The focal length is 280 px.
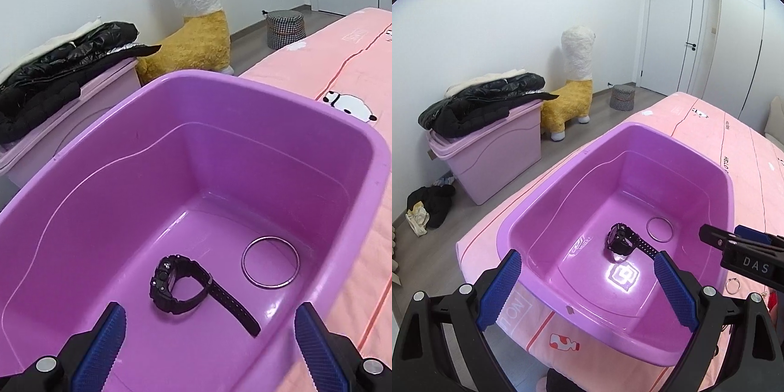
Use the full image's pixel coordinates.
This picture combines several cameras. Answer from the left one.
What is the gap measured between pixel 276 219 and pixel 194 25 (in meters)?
1.400

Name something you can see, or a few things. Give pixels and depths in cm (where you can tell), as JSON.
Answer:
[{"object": "thin silver bangle", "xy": [271, 261]}, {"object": "purple plastic tub", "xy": [379, 167], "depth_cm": 17.1}, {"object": "black wristwatch", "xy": [181, 287], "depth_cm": 33.2}]

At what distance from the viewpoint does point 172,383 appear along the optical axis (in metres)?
0.265

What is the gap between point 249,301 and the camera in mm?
310

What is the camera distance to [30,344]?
242 millimetres

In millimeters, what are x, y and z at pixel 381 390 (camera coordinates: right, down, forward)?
(50, 50, 50)

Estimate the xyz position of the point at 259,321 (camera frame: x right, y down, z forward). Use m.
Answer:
(0.072, 0.140, 0.291)

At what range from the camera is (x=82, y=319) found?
0.326 meters

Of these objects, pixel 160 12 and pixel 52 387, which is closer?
pixel 52 387

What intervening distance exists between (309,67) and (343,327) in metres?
0.574

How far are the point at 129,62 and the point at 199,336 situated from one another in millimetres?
1015

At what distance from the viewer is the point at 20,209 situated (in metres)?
0.228

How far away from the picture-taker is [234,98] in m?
0.277

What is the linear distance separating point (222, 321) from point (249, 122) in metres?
0.221

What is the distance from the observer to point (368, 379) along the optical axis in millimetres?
56

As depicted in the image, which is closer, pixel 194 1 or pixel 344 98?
pixel 344 98

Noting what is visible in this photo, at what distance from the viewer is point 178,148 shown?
0.354 meters

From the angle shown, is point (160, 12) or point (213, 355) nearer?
point (213, 355)
